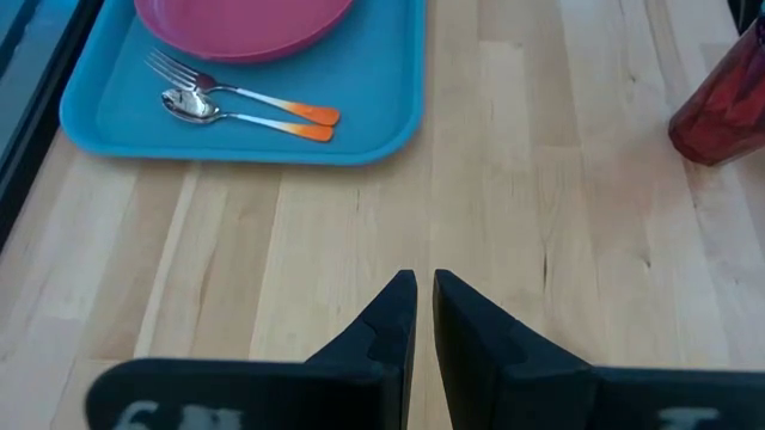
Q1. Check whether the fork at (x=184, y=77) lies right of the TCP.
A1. no

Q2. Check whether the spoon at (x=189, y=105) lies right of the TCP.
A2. no

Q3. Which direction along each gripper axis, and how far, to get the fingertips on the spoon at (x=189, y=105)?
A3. left by 0.203 m, up by 0.031 m, forward by 0.294 m

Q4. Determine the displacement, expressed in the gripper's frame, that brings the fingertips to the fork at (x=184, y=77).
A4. left by 0.224 m, up by 0.058 m, forward by 0.335 m

